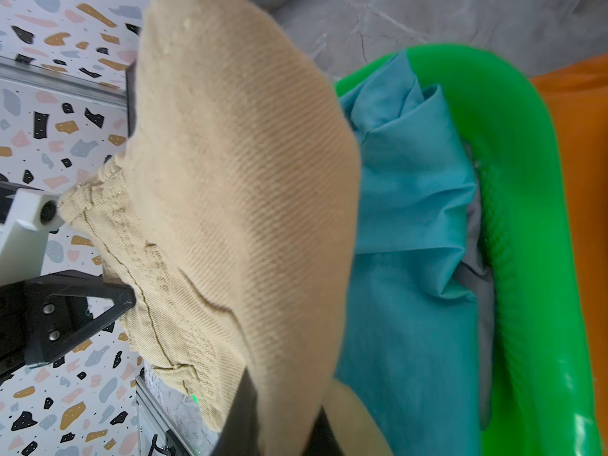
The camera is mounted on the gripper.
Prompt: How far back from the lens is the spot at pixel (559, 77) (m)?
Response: 0.160 meters

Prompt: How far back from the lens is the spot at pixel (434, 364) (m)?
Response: 0.167 meters

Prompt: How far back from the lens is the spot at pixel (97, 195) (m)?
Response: 0.155 meters

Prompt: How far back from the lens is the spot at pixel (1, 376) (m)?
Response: 0.161 meters

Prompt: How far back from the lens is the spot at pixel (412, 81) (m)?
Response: 0.131 meters

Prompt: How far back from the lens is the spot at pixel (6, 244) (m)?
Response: 0.176 meters

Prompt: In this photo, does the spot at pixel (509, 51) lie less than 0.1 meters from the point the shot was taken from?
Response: no

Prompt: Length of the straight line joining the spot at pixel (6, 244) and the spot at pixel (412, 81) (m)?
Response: 0.300 meters

